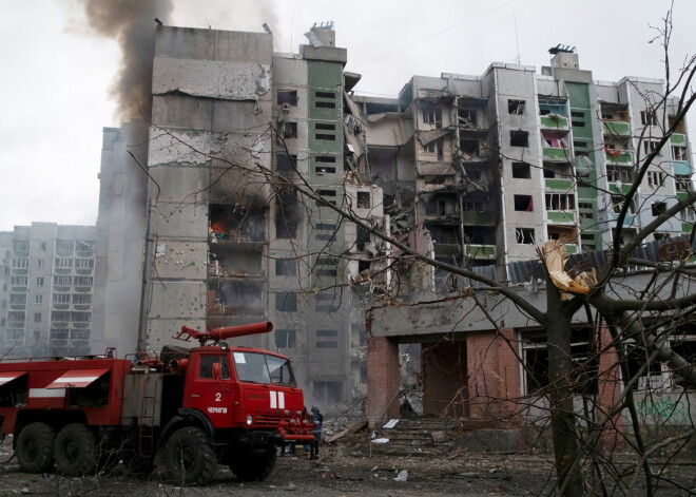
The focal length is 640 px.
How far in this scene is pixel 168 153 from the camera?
43.9 metres

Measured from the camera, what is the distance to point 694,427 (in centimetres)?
292

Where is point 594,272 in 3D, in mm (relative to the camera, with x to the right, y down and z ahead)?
(1450, 143, 3754)

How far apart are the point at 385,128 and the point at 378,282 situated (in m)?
48.3

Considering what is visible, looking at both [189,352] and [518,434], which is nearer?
[189,352]

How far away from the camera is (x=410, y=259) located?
4266mm

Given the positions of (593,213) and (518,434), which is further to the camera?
(593,213)

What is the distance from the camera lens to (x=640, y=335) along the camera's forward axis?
3240mm

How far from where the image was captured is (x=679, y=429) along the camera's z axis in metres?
3.48

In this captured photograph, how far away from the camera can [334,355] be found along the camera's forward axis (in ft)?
143

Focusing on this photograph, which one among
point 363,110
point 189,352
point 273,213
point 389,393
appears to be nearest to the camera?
point 189,352

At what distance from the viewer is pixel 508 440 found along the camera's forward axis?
17.4 m

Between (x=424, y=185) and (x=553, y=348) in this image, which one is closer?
(x=553, y=348)

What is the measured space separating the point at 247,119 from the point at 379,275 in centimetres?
4246

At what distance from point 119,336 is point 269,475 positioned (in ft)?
116

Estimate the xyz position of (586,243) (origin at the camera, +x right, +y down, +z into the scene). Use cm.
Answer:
(1872, -41, 4997)

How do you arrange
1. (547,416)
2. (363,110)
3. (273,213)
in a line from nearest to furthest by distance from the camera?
(547,416)
(273,213)
(363,110)

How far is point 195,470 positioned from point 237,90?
125ft

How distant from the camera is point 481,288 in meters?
3.84

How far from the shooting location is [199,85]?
4534 cm

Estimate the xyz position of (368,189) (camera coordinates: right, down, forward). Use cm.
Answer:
(146, -419, 4525)

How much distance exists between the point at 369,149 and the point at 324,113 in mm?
6052

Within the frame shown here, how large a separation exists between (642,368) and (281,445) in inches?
398
